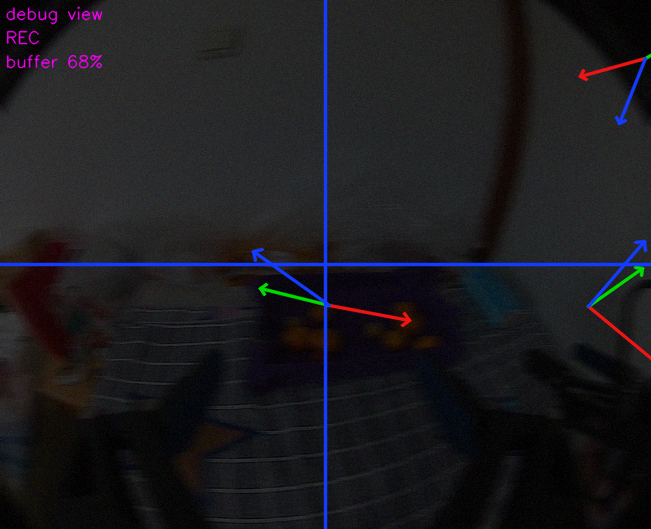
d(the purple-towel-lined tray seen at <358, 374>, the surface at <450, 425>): 27.5 cm
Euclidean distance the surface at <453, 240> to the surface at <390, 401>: 46.7 cm
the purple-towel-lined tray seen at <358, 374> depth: 33.6 cm
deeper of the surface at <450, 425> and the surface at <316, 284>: The surface at <316, 284>
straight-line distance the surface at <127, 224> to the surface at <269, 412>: 59.5 cm
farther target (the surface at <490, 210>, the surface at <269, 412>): The surface at <490, 210>
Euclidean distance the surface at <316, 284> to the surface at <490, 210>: 60.7 cm
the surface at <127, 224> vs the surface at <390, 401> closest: The surface at <390, 401>
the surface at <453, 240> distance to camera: 59.0 cm
